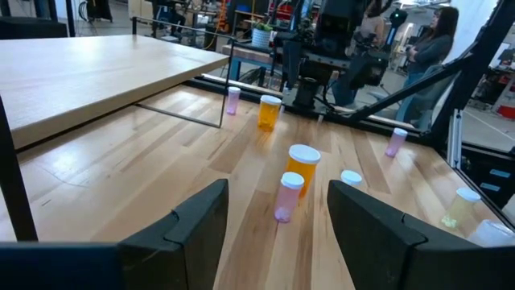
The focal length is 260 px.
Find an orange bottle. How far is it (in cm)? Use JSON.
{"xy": [302, 167], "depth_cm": 34.4}
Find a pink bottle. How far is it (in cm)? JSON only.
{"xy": [288, 196], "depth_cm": 31.2}
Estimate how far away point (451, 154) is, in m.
0.612
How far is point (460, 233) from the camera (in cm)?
38.0
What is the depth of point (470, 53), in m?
0.597
